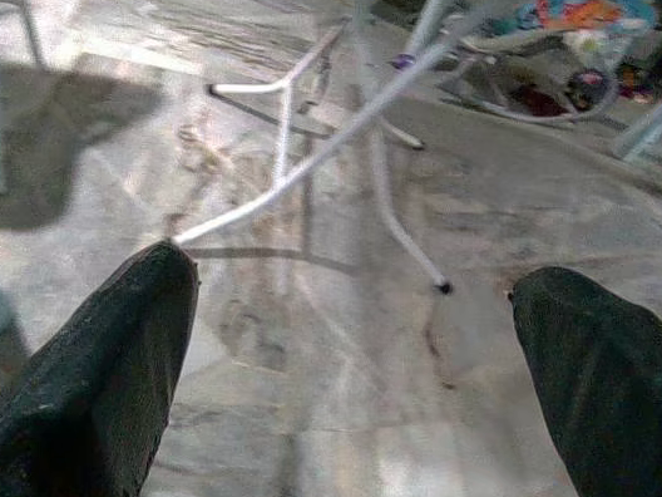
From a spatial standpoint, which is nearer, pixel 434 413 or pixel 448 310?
pixel 434 413

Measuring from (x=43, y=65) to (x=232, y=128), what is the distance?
1.602ft

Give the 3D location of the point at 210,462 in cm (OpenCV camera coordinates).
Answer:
(-18.9, 33.5, 77.6)

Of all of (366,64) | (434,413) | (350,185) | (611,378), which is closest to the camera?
(611,378)

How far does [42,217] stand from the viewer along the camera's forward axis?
0.956 metres

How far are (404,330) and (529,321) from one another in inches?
37.71

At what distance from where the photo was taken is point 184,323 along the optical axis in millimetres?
92

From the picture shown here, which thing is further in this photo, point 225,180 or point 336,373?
point 225,180

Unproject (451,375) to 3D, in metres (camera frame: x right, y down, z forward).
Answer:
(0.237, 0.251, 0.999)

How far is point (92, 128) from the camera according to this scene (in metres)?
1.146

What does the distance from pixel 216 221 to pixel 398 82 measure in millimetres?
425

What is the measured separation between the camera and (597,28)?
5.563ft

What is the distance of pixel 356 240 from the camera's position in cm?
115.8

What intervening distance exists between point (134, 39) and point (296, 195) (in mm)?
696

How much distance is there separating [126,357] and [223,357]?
0.857 metres

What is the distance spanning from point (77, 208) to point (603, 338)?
42.23 inches

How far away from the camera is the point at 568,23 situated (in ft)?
5.730

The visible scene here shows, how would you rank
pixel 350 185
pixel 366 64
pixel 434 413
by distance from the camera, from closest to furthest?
pixel 366 64
pixel 434 413
pixel 350 185

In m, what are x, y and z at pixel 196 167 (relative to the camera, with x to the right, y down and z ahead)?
(-0.311, -0.186, 1.162)

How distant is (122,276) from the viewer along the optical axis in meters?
0.080

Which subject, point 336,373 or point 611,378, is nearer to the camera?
point 611,378

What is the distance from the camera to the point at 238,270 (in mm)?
1011

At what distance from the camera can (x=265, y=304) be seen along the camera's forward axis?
0.979 metres
